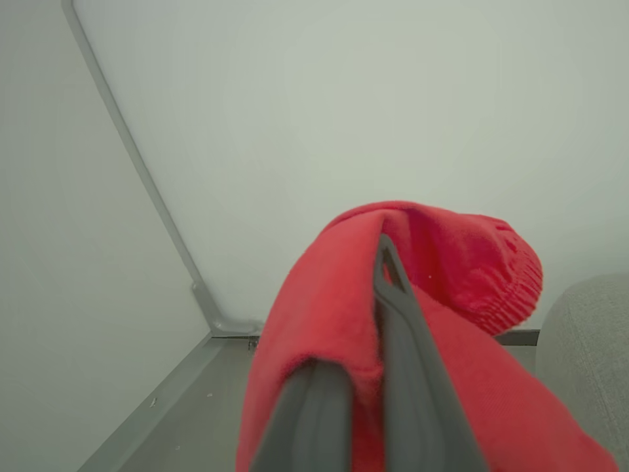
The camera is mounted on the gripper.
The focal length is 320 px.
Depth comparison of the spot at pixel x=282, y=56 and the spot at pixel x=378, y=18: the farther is the spot at pixel x=282, y=56.
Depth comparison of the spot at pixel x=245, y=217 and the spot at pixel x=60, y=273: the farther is the spot at pixel x=245, y=217.
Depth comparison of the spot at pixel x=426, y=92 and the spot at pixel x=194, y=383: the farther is the spot at pixel x=194, y=383.
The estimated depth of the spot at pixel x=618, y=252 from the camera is 525 millimetres.
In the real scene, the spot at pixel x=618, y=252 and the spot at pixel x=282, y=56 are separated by 771 millimetres, point to point.
